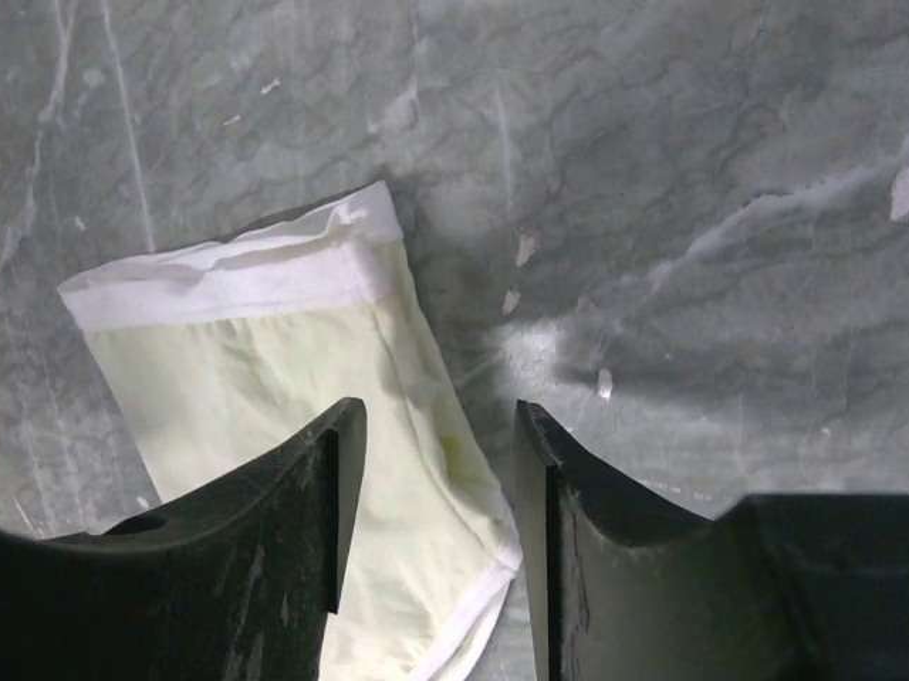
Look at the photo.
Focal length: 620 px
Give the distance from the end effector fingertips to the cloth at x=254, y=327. about 7.4 centimetres
